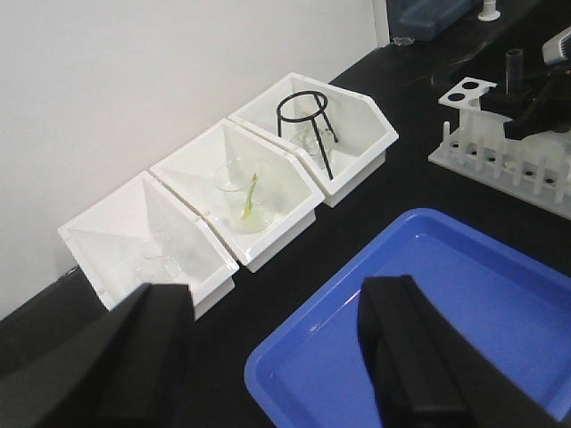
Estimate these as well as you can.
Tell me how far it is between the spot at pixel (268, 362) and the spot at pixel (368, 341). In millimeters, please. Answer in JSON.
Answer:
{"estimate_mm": 446}
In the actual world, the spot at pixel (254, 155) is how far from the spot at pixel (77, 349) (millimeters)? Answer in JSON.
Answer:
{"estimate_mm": 625}
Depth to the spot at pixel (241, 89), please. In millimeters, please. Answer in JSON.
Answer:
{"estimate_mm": 829}
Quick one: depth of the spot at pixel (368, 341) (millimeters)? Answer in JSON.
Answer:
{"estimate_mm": 104}
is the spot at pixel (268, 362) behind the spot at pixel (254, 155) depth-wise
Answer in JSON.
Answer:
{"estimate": false}
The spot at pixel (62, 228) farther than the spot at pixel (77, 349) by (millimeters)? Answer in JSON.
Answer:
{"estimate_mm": 566}
